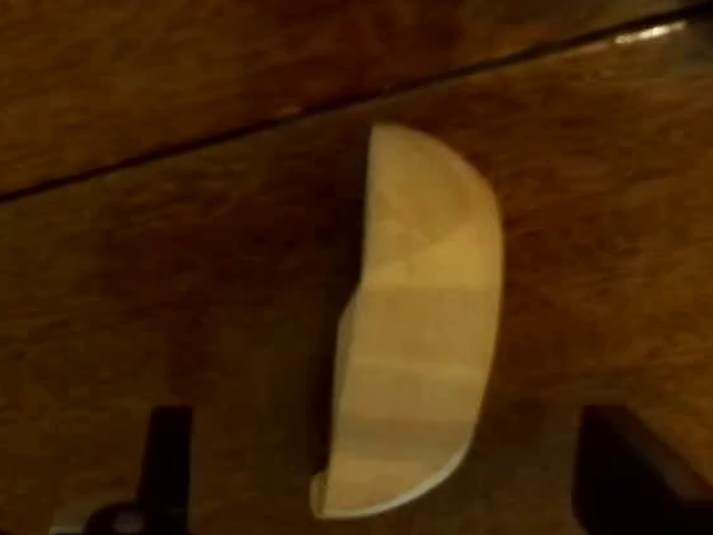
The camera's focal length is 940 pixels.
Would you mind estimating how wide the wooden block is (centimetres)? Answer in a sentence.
From the image, the width of the wooden block is estimated at 2.5 centimetres.
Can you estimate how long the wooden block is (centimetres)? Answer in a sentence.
The overall length of the wooden block works out to 6.1 centimetres.
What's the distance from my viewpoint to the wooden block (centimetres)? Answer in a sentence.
The camera is separated from the wooden block by 14.4 centimetres.
